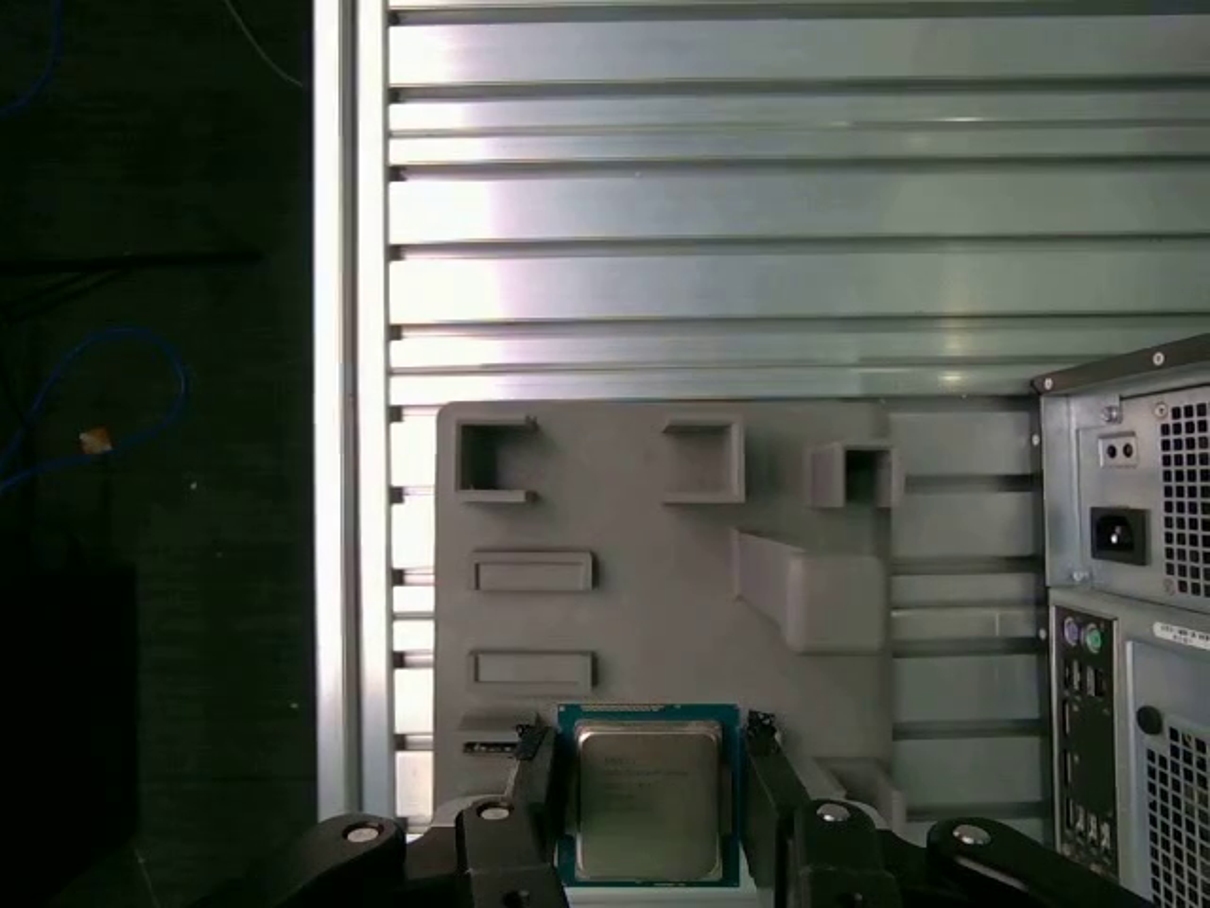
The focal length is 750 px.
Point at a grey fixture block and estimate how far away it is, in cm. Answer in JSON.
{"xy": [825, 600], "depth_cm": 21.8}
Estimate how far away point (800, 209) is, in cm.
36.9
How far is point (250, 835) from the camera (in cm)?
121.2
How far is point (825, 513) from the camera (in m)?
0.36
